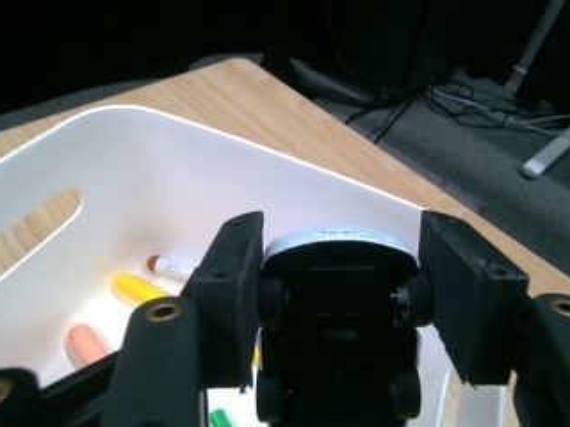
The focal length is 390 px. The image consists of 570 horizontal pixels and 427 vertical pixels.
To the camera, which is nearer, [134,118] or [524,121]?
[134,118]

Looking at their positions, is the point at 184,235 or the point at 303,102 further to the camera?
the point at 303,102

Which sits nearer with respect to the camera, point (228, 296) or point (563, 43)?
point (228, 296)

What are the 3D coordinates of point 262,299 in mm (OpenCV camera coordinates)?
(-5, 20, 91)

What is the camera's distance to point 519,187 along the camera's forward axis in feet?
4.75

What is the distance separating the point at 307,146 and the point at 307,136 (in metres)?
0.02

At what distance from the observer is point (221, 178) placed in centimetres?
26.5

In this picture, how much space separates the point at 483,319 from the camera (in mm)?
70

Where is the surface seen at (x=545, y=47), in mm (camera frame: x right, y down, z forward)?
(1189, -760, 1682)

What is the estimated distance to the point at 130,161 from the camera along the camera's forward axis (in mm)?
273

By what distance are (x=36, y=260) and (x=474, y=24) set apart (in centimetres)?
212.6

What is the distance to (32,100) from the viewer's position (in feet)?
3.33

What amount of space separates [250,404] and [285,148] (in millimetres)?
285

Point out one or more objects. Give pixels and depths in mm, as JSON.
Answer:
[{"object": "single black toy car", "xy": [337, 347], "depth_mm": 95}]

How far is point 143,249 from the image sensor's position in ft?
1.08

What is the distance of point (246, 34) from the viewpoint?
1.38m

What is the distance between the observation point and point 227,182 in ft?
0.87

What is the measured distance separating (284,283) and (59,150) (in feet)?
0.65
